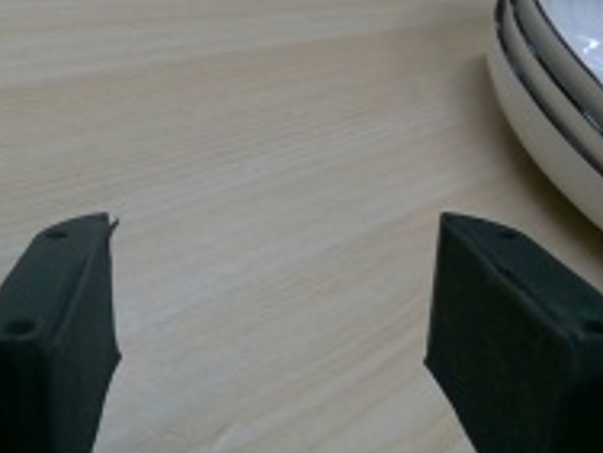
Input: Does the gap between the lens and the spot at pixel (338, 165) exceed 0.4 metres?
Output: No.
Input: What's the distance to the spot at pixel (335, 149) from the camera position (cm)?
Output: 23.3 centimetres.
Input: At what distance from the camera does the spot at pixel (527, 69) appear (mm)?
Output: 255 millimetres.
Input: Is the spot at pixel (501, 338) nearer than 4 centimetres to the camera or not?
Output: No.
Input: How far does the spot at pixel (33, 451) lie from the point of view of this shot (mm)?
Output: 68 millimetres.
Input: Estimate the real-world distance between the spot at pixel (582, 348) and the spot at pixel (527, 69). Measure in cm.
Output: 20.1 centimetres.
